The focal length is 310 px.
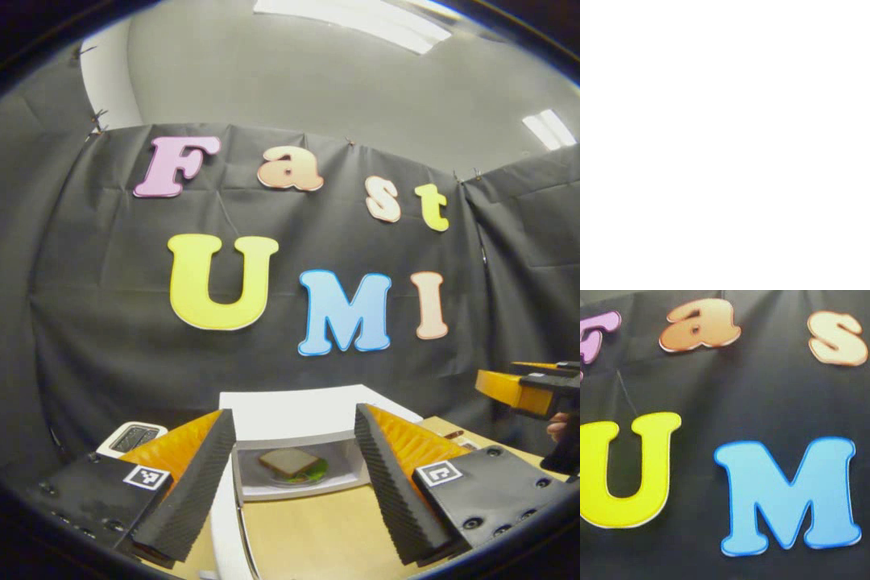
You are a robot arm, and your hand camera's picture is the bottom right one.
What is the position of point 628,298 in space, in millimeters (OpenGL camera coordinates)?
(-336, 534, -902)

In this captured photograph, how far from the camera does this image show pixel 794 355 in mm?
830

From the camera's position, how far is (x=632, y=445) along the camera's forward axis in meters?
0.744

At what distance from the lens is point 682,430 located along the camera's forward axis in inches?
29.91

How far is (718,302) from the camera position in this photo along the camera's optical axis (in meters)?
0.888

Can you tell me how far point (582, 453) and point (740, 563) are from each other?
509mm

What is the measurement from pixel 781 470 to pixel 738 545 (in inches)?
9.26

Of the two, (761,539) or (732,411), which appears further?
(732,411)

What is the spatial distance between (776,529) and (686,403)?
0.422 m

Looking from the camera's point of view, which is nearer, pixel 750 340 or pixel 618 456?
pixel 618 456

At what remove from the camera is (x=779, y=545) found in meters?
0.683

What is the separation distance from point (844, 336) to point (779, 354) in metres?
0.226

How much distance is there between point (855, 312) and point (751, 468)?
69.4cm

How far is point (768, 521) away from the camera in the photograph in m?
0.701

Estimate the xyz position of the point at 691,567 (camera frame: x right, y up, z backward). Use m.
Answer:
(-0.090, -0.354, -0.669)

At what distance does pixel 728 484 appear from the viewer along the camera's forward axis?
0.727m

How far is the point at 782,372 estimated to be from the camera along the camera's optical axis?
0.812 m

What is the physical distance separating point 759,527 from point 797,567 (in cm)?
15.2

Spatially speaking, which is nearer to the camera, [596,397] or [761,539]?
[761,539]

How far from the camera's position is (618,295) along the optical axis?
92.3 cm

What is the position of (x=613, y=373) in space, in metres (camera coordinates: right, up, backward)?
(-0.312, 0.209, -0.809)
